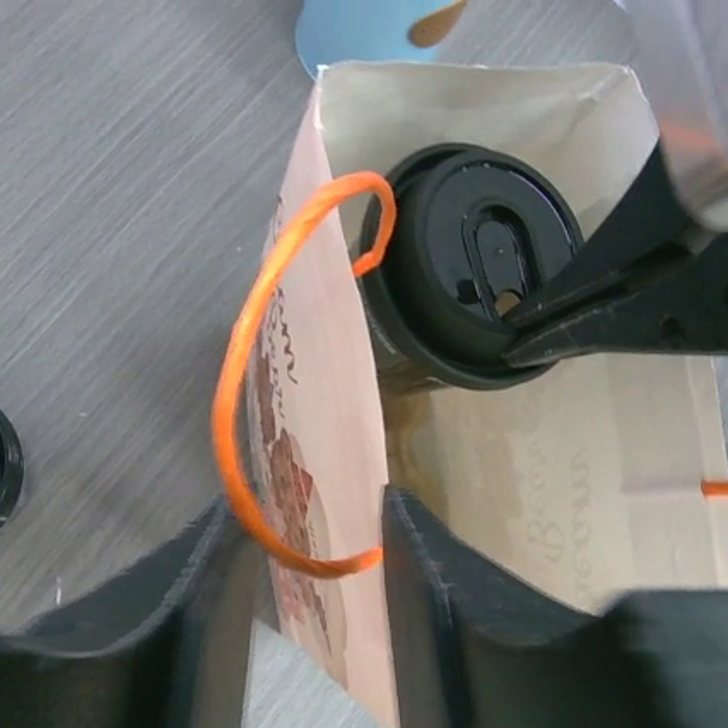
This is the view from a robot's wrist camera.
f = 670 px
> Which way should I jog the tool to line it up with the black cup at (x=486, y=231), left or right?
For the black cup at (x=486, y=231), it's right.
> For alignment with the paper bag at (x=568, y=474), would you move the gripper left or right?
right
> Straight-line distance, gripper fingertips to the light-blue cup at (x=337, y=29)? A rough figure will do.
My estimate: 17 in.
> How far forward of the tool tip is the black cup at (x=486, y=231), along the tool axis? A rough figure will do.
4 in.
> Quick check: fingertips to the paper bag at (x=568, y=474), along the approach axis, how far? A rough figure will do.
3 in.
